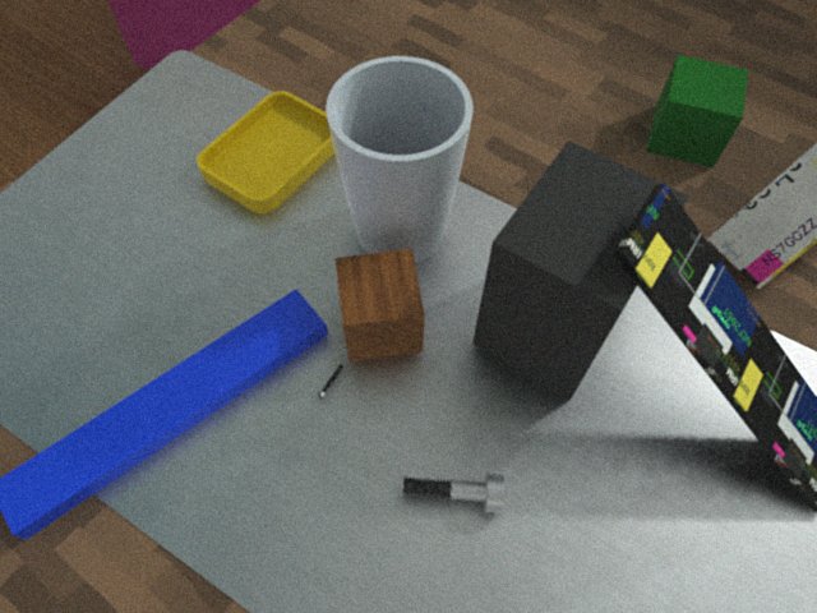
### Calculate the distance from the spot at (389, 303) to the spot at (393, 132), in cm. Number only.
11.0

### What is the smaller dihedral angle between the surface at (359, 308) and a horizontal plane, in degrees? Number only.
0

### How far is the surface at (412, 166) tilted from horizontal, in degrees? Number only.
88

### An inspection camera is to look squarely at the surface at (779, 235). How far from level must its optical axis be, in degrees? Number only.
47

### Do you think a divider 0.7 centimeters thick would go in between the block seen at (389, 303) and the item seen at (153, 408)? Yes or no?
yes

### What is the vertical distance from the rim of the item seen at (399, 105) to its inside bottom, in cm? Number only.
9.9

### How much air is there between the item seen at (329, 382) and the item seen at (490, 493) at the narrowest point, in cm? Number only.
6.2

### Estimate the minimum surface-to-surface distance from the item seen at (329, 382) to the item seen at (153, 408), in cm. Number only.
2.1

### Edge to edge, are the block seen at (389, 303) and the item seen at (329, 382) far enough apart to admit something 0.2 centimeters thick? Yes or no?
yes

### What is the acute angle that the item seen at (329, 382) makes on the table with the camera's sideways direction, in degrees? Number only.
60

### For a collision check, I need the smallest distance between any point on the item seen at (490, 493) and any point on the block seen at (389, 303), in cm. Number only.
7.1

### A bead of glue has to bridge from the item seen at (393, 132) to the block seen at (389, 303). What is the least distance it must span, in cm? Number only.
1.3

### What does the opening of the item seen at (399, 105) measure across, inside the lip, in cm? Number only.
6.6

